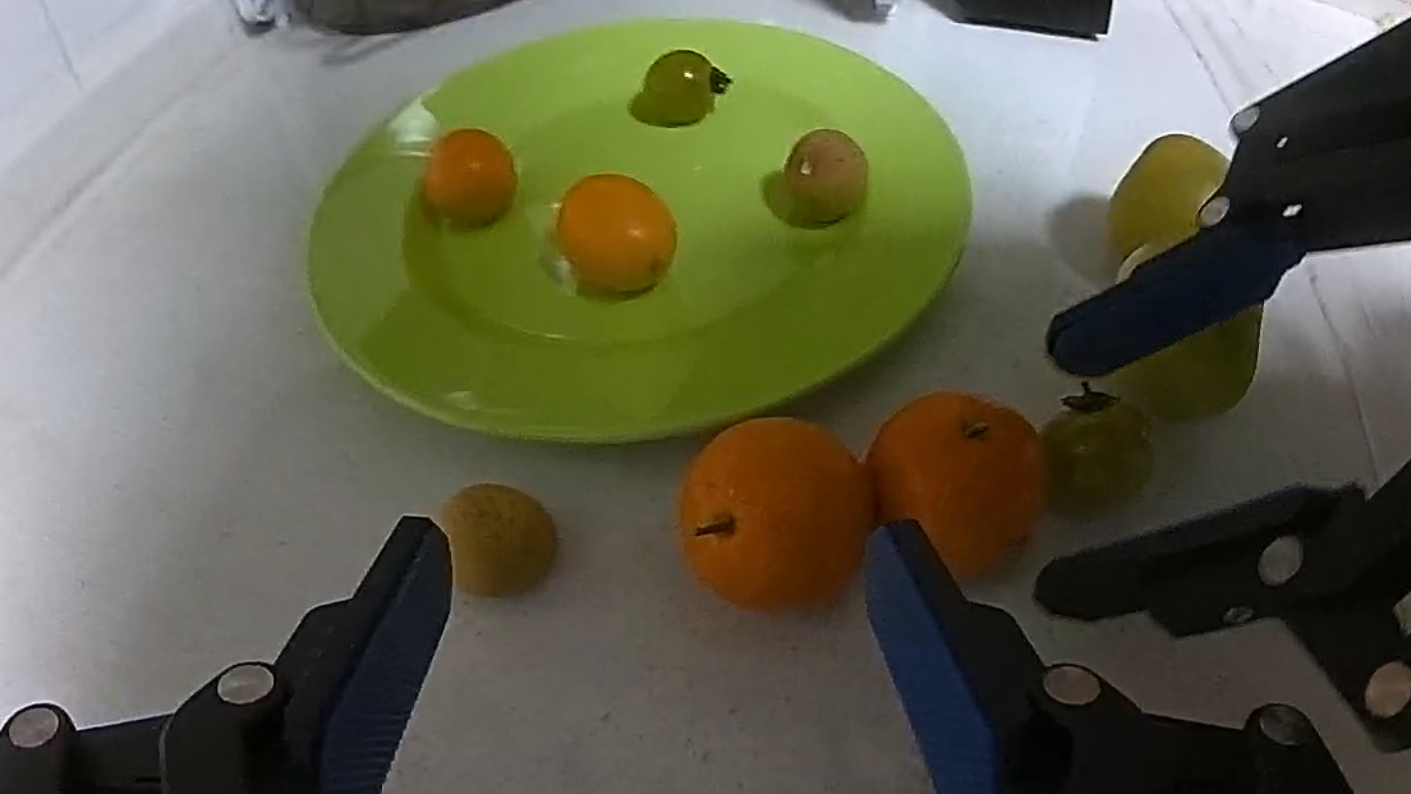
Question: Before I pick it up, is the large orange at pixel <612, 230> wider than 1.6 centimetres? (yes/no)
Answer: Yes.

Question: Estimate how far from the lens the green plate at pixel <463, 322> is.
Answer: Approx. 22.5 centimetres.

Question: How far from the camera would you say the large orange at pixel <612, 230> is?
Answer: Approx. 21.7 centimetres.

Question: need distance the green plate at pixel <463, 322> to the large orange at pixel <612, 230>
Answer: Approx. 5.2 centimetres.

